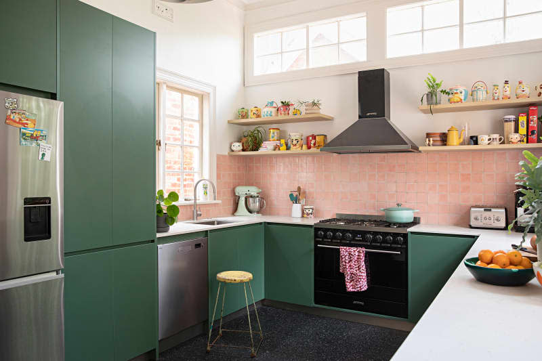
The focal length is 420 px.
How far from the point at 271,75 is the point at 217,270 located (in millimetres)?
2399

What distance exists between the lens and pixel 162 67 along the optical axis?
3781mm

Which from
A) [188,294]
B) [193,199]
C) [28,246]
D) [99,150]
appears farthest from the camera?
[193,199]

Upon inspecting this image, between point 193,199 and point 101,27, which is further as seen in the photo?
point 193,199

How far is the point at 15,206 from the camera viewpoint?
2.08m

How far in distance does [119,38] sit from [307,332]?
2.69m

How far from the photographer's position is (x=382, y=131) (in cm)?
382

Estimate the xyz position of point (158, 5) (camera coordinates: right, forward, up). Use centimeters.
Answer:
(-99, 374, 155)

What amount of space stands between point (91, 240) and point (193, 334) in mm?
1345

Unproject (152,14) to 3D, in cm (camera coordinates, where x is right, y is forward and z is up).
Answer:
(-104, 370, 146)

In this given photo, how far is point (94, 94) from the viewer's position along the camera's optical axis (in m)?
2.53

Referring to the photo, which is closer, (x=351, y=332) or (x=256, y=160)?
(x=351, y=332)

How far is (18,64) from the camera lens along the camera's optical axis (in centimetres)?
212

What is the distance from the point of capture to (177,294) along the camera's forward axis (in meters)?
3.19

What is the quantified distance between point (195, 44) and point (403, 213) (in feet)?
8.56

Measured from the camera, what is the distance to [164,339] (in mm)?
3146

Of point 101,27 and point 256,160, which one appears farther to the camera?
point 256,160

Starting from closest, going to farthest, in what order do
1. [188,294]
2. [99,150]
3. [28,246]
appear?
[28,246], [99,150], [188,294]

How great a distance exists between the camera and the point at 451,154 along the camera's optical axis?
395 cm

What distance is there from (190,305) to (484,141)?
110 inches

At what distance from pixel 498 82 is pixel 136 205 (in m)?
3.25

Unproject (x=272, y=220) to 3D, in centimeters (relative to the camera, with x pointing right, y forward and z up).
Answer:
(2, 424, -40)

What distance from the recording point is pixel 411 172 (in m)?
4.13
